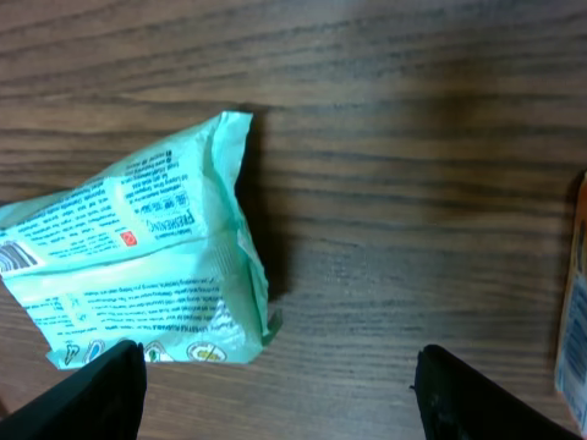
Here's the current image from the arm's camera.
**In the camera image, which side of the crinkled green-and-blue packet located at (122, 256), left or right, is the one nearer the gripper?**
right

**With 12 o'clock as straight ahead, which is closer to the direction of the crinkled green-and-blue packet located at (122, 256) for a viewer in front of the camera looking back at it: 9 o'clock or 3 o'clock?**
3 o'clock

